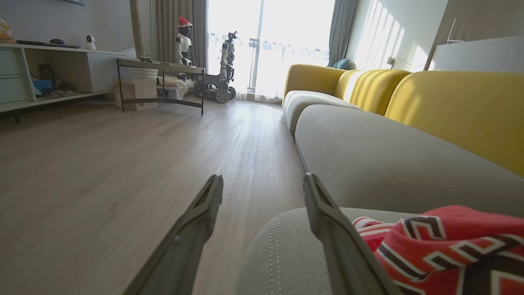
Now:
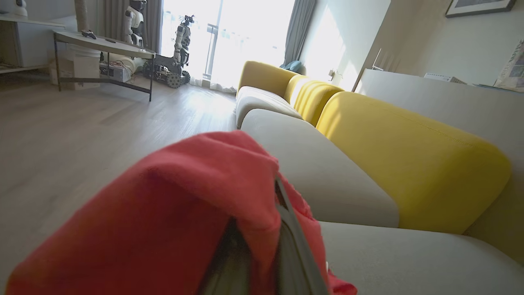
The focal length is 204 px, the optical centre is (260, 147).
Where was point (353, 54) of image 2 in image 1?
[417, 35]
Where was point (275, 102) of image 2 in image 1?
[330, 98]
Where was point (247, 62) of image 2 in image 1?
[292, 66]
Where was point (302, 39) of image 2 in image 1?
[347, 36]
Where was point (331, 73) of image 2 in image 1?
[390, 60]
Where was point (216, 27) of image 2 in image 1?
[257, 40]
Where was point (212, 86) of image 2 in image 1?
[256, 98]
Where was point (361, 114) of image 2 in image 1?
[455, 89]
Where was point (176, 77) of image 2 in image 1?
[223, 92]
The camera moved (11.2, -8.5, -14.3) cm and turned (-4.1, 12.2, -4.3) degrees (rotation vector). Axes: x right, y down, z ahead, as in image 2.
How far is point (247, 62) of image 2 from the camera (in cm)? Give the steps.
Match in image 1: (292, 66)
Lens distortion: small
Corrected for the turn = (292, 66) rotated by (4.1, -12.2, 4.3) degrees = (255, 51)
Disparity in y = 51 − 62 = -11 px
Pixels from centre = 51 − 147 = -96 px
Depth = (focal length × move down − pixels from centre × move ahead) / disparity = (204 × (-8.5) − (-96) × (-14.3)) / (-11) = (-1734 − 1372.8) / (-11) = -3106.8 / (-11) = 282.4 cm
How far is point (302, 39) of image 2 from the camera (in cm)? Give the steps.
Match in image 1: (347, 36)
Lens distortion: small
Corrected for the turn = (347, 36) rotated by (4.1, -12.2, 4.3) degrees = (310, 30)
Disparity in y = 30 − 39 = -9 px, too small to triangulate
Estimated depth ≈ 366.9 cm
